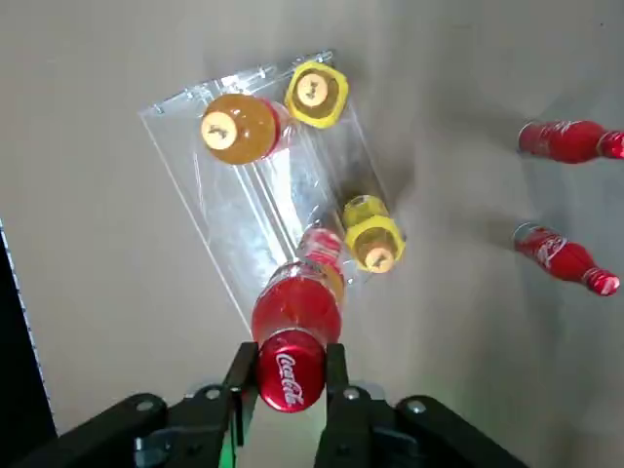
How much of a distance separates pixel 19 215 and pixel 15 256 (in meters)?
0.081

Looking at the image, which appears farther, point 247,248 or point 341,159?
point 341,159

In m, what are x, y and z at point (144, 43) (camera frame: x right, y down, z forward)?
(-0.251, -0.291, 0.556)

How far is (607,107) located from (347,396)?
0.633m

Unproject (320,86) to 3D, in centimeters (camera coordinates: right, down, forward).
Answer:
(0.6, -14.1, 34.7)

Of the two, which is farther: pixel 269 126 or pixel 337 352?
pixel 269 126

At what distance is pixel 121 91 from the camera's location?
57.9cm

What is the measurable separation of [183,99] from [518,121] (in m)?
0.461

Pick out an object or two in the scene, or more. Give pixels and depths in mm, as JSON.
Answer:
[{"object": "red cola bottle", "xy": [296, 317], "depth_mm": 162}]

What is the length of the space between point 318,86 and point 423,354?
0.508m

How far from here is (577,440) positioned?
2.273ft

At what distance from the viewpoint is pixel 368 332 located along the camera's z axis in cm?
66.4

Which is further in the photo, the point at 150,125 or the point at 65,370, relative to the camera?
the point at 65,370

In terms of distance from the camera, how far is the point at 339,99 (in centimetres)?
39.4

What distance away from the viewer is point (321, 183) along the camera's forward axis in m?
0.595

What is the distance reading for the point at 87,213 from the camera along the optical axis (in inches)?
25.29

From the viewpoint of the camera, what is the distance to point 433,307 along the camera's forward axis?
64.1 centimetres

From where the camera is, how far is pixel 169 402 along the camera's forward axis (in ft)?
2.447
